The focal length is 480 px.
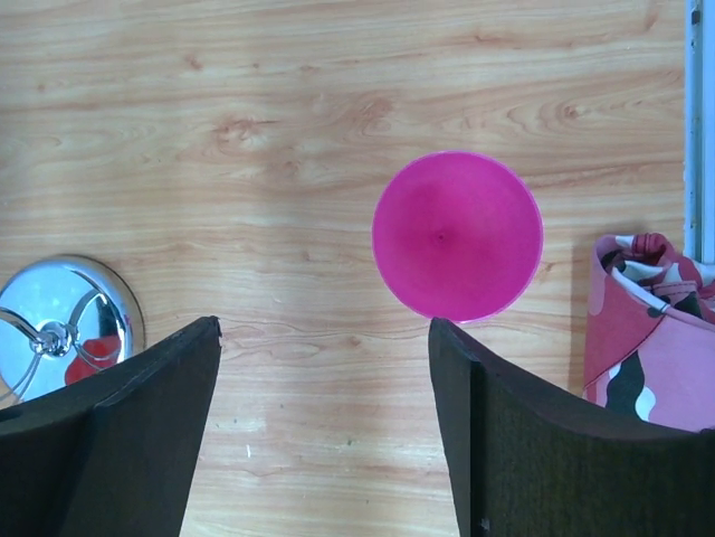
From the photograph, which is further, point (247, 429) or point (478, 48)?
point (247, 429)

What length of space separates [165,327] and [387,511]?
0.252 metres

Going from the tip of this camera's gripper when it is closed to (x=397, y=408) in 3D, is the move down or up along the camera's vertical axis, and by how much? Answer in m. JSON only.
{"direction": "down", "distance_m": 0.100}

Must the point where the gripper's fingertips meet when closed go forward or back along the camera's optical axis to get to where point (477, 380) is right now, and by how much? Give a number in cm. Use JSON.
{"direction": "back", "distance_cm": 5.3}

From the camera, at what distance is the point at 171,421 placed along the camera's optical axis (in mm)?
105

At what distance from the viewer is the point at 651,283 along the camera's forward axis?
337 millimetres

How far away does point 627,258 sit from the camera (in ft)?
1.199

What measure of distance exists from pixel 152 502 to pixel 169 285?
0.354 m

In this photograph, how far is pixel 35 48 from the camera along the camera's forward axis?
425 mm

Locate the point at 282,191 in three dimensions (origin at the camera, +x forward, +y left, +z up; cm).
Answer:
(40.8, 6.5, 6.5)

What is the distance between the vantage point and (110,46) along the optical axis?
0.417 meters

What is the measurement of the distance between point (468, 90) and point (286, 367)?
276 mm

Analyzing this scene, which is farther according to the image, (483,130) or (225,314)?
(225,314)

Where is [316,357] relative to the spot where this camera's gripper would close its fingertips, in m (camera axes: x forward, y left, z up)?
(0.264, 0.024, -0.058)

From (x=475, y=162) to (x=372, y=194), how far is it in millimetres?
175

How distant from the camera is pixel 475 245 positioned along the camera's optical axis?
9.45 inches

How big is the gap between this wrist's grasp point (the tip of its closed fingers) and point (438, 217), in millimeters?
114

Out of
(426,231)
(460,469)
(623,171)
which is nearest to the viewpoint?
(460,469)

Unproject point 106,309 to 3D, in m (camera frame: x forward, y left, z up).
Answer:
(0.412, 0.220, -0.036)

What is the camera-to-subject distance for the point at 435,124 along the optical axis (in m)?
0.392

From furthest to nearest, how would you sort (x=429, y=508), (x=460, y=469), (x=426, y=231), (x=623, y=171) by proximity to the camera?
(x=429, y=508) → (x=623, y=171) → (x=426, y=231) → (x=460, y=469)

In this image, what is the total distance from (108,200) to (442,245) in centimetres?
32.9

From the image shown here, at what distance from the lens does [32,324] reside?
416 millimetres

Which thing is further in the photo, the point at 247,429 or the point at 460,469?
the point at 247,429

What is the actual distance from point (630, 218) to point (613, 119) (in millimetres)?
79

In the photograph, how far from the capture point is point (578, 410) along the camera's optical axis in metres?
0.079

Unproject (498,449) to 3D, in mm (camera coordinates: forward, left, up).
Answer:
(83, -24, -31)
